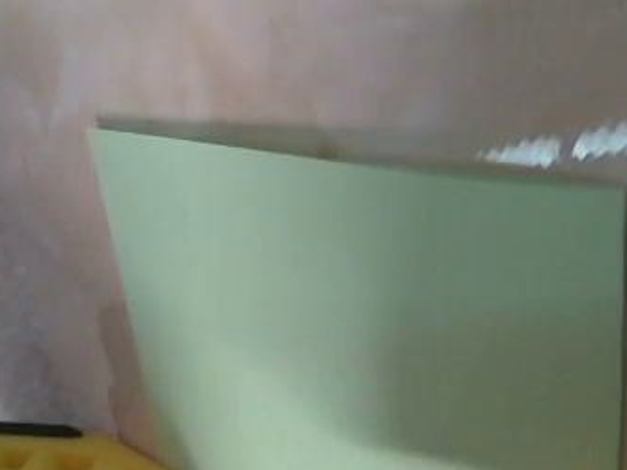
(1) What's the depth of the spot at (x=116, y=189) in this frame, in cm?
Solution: About 12.9cm from the camera.
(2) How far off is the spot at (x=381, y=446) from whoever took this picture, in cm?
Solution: It's 9.7cm away.
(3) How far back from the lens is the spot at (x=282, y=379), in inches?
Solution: Maybe 4.3in.
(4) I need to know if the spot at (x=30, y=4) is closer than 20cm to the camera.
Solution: yep
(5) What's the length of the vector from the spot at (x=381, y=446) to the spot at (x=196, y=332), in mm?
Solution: I'd say 40mm.
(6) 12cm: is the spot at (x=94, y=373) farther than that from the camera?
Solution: yep
